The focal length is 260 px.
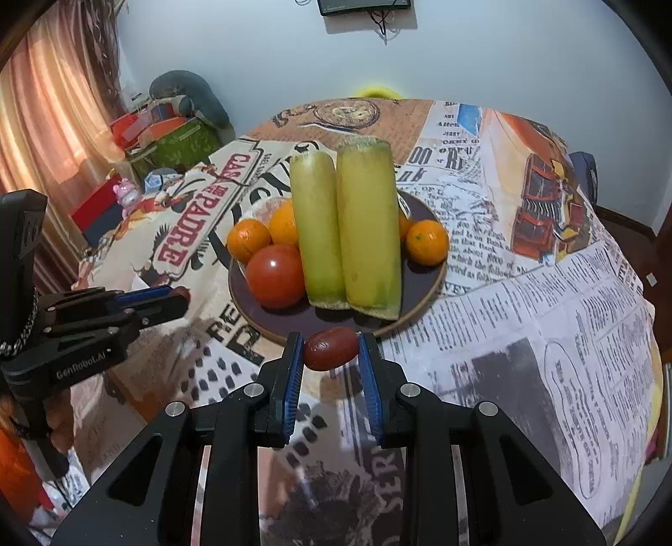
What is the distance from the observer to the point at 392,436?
6.4cm

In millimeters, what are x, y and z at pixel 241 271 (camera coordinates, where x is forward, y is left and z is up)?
(231, 80, 6)

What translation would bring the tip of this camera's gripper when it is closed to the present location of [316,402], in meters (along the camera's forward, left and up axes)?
(0.024, 0.008, -0.043)

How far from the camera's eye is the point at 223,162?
397 millimetres

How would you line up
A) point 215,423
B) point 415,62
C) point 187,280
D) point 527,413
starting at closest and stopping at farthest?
point 215,423, point 527,413, point 187,280, point 415,62

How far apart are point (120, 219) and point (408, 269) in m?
1.038

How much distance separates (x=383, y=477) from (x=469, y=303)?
139mm

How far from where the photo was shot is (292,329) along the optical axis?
183mm

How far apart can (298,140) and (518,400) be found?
46.2 centimetres

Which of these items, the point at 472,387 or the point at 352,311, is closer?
the point at 472,387

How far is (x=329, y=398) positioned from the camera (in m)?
0.154

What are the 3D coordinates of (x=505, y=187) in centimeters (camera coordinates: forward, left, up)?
(27.2, -23.7, 12.1)

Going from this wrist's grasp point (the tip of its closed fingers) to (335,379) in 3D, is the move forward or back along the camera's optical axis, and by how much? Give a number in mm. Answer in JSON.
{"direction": "forward", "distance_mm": 33}

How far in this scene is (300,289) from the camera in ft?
0.611

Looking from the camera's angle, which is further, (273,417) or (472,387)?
(472,387)

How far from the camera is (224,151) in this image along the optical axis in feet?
1.341

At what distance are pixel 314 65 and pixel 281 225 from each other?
1242 mm

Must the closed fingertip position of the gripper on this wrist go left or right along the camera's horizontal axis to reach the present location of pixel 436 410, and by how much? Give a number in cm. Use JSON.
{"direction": "right", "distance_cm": 3.1}

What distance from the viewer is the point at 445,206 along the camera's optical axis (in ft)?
0.813

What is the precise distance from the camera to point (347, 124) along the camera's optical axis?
423 millimetres

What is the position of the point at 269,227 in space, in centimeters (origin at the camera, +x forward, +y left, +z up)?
(22.0, 5.1, 4.5)

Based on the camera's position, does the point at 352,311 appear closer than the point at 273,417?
No

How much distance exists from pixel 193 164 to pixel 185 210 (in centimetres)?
123.4

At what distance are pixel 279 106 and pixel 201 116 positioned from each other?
0.480 metres

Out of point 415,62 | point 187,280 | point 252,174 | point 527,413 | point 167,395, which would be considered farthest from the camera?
point 415,62

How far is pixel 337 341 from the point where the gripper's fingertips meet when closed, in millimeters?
18

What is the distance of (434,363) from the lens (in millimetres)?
154
